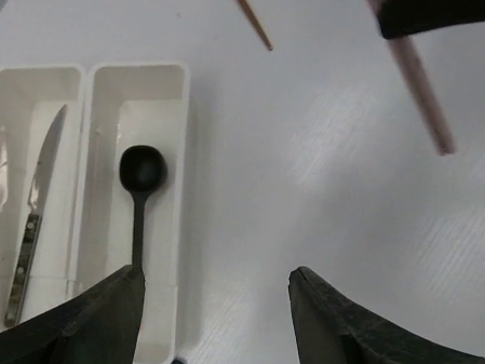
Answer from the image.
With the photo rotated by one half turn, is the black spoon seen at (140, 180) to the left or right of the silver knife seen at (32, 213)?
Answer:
left
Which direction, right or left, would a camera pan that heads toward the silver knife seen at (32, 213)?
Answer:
left
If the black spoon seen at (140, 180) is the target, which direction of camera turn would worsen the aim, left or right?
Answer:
right
